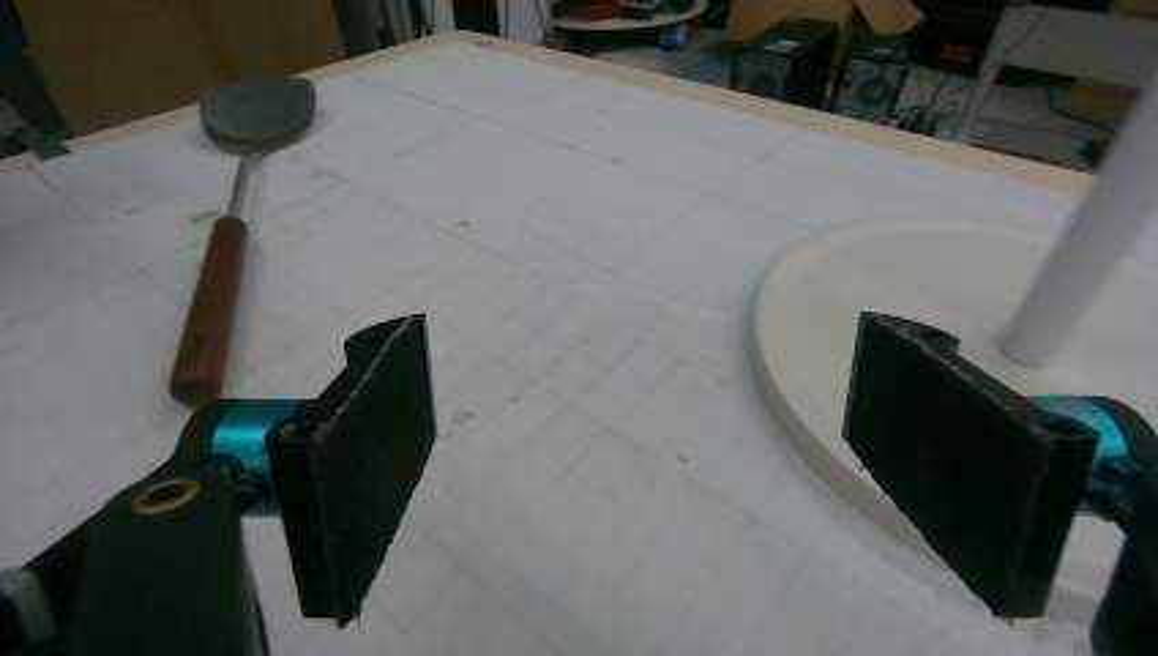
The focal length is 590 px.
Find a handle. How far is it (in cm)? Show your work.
Pixel: (203, 351)
Endpoints: (191, 306), (233, 317)
Span in pixels = √((233 - 191)² + (317 - 306)²) = 43 px
True span ≈ 1.9 cm
Depth = focal length · true span / span in pixels = 590 · 1.9 / 43 = 26.1 cm
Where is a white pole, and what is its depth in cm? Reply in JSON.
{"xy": [1107, 225], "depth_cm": 18.7}
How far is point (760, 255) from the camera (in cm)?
30.2
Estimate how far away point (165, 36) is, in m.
1.606
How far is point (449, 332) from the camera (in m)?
0.263
